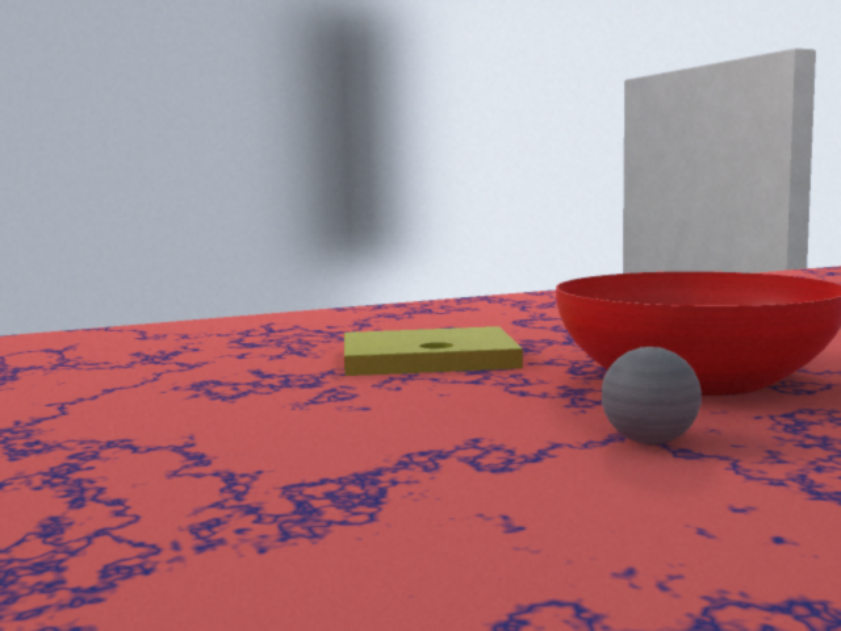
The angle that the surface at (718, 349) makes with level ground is 63 degrees.
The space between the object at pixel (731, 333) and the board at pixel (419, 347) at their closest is 1.2 in.
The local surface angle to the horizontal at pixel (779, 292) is 79 degrees.
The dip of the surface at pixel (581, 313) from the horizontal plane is 80 degrees.
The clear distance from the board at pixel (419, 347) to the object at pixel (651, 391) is 5.3 in.
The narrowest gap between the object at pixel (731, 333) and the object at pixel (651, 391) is 1.4 in.
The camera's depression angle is 9 degrees.
